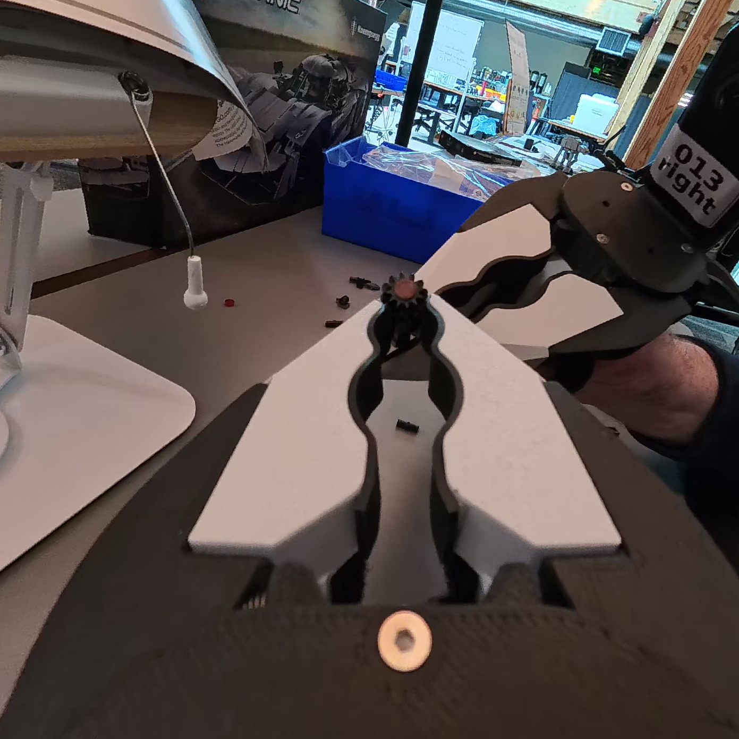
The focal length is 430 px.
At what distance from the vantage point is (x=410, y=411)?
0.33 meters

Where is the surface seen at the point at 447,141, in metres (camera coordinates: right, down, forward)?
(0.334, -0.963, 1.705)

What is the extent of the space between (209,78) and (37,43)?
8.1 cm

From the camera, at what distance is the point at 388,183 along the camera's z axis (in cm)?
49.6

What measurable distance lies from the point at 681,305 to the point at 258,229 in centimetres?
47.1

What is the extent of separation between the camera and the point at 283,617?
0.05 meters

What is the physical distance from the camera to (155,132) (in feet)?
0.67

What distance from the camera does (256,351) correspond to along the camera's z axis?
0.34 meters

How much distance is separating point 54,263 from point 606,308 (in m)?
0.43

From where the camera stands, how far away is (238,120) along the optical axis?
29.5 cm

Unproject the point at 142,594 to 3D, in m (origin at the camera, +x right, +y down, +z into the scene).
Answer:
(-0.030, 0.030, 0.062)

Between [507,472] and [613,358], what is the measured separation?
11.7 centimetres

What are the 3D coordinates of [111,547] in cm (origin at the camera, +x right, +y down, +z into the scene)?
(-3.7, 2.6, 6.9)

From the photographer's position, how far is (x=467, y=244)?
0.549 feet

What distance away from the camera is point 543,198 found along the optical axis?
183 mm

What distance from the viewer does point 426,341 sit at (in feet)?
0.40

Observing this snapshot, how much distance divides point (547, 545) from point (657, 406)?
234 mm
